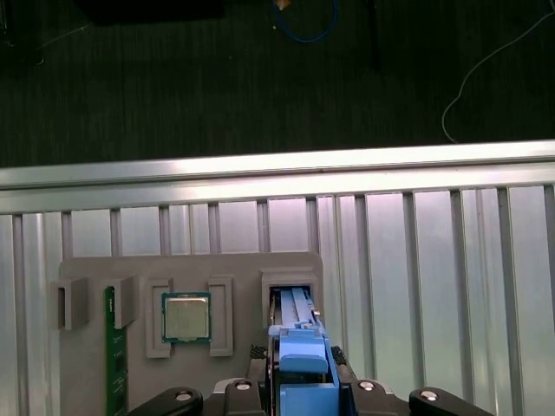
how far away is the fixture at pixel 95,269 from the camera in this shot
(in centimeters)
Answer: 26.4 centimeters
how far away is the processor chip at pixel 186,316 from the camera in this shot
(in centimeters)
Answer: 25.4 centimeters
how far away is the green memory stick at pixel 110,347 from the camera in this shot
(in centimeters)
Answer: 24.3 centimeters
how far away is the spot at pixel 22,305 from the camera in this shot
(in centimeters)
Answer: 27.0 centimeters
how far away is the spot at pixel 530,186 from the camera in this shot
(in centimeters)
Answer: 28.2 centimeters
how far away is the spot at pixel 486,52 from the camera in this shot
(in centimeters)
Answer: 113.5 centimeters
